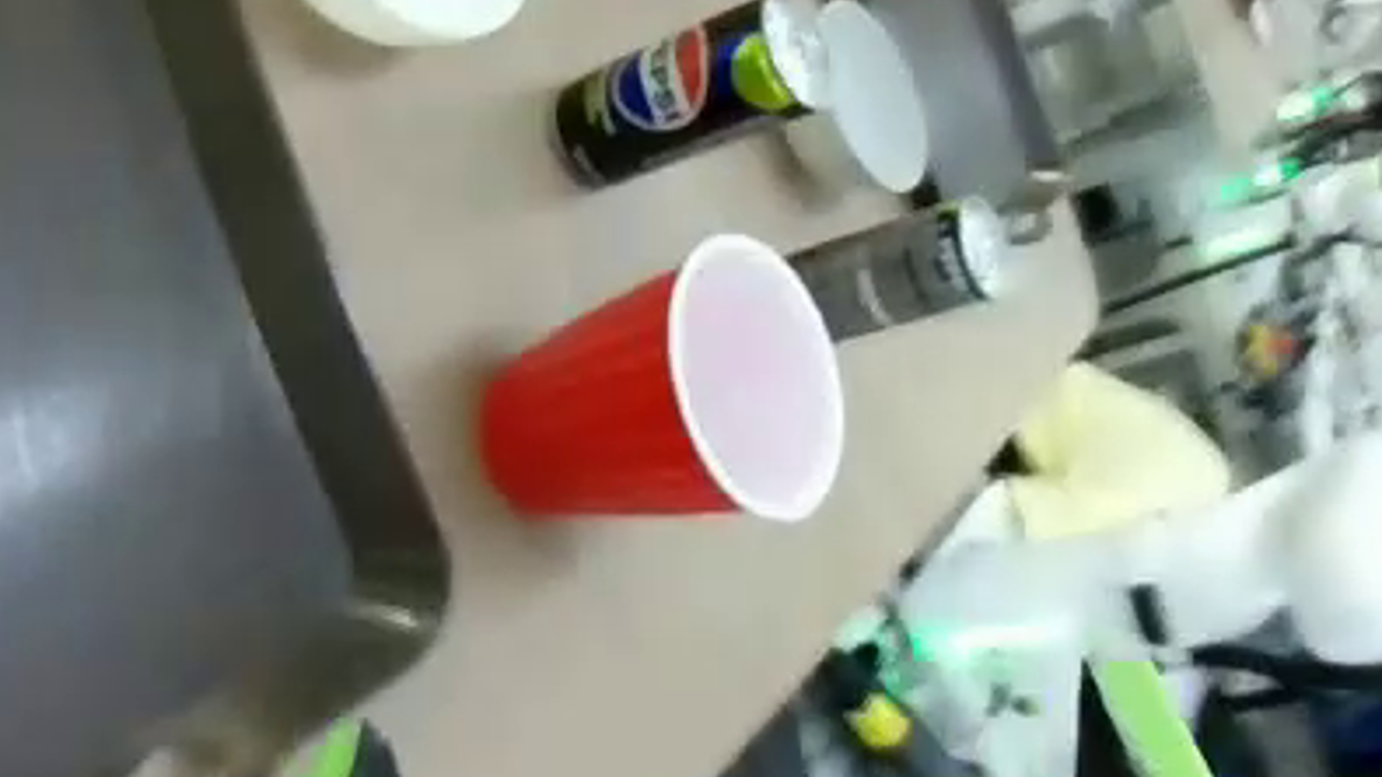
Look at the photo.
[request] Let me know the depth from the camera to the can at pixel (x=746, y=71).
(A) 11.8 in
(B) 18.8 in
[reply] B
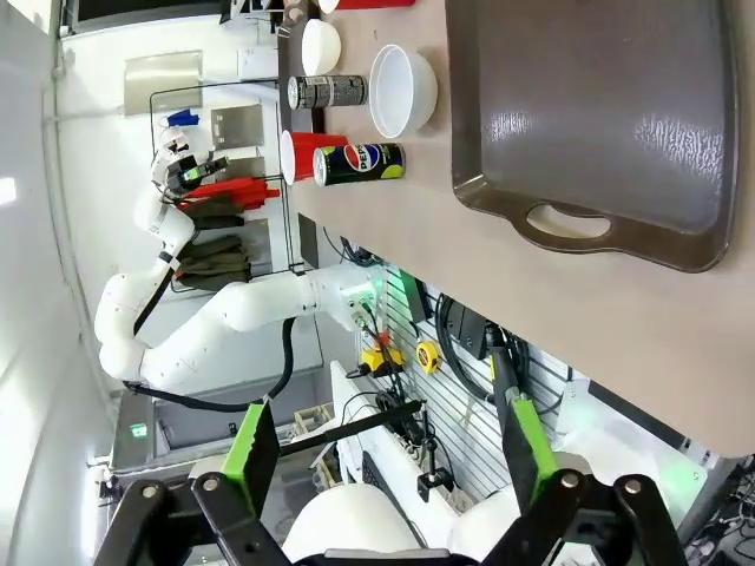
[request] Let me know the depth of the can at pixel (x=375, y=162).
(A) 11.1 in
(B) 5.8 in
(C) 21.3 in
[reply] C
